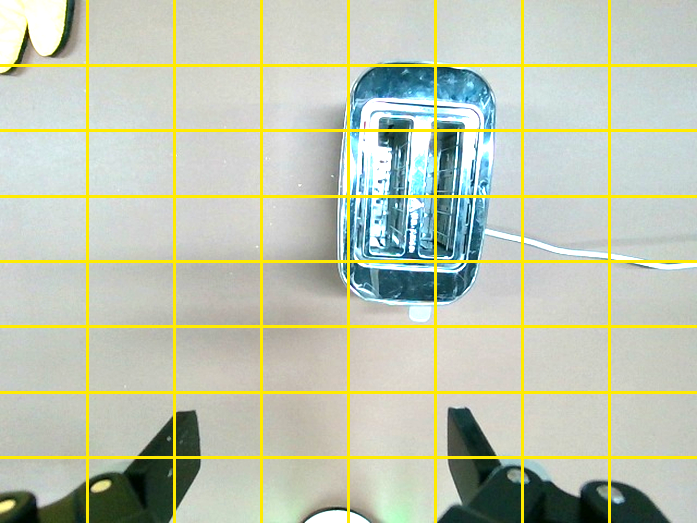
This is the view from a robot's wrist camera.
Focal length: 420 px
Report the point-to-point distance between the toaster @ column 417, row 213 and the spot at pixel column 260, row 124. I'd say 29 cm.
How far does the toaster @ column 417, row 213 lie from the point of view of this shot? Roughly 43 cm from the viewpoint.
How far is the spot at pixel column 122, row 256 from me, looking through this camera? Maybe 62 cm.
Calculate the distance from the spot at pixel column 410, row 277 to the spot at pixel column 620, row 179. It's about 39 cm.
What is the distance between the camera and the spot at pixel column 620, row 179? Close to 61 cm.
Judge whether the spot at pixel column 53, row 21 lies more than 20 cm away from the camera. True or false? True
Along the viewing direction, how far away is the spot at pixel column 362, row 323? Its depth is about 64 cm.
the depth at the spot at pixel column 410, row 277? About 44 cm.
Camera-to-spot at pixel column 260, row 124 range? Close to 59 cm.
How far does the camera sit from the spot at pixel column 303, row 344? I'd estimate 64 cm.
